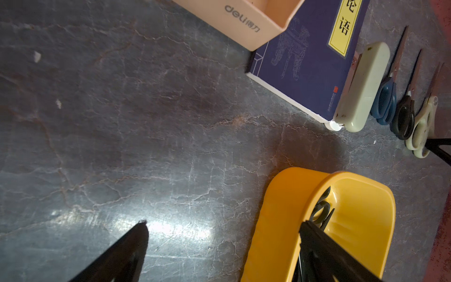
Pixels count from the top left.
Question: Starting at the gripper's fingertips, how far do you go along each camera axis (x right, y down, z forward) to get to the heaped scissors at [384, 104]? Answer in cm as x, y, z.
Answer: (26.8, -10.6, 16.8)

